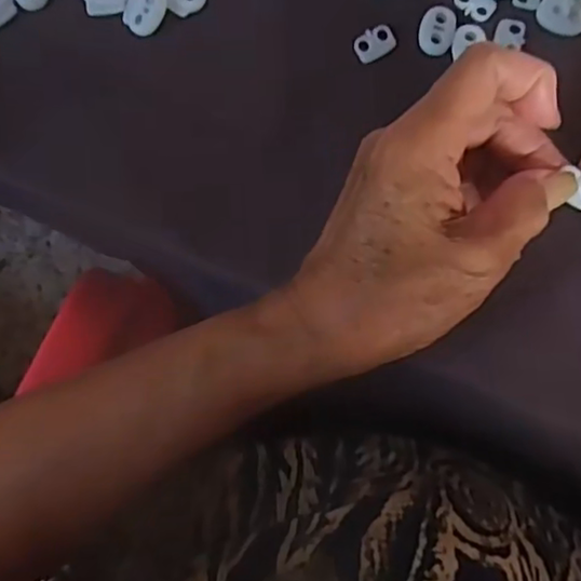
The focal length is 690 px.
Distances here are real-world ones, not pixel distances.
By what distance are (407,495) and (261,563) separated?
0.223 feet

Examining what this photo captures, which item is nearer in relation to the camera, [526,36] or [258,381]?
[258,381]

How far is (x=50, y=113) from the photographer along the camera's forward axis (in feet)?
1.02

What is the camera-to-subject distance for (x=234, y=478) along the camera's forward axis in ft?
1.09

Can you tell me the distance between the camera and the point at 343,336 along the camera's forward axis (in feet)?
0.78

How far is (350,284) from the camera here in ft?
0.77

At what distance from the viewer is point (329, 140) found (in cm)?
30.9

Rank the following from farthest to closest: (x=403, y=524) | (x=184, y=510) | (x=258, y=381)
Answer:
(x=184, y=510), (x=403, y=524), (x=258, y=381)

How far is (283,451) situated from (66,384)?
0.12m

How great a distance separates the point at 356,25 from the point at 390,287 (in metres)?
0.14

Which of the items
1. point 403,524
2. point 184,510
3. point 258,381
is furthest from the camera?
point 184,510

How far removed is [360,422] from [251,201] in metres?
0.12

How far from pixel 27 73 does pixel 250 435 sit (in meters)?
0.20

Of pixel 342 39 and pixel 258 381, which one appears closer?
pixel 258 381

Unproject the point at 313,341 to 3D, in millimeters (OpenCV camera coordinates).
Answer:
(8, 17, 239)

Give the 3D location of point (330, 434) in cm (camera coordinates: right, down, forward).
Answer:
(1.9, 6.9, 34.4)

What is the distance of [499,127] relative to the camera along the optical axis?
26.2cm

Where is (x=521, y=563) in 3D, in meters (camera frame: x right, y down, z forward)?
(0.092, 0.108, 0.291)

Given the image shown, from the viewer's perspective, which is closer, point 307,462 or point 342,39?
point 342,39

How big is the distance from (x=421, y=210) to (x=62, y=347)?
185mm

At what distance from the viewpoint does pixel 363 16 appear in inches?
11.93

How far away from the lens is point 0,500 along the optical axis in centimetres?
24.7

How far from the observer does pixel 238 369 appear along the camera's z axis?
243mm
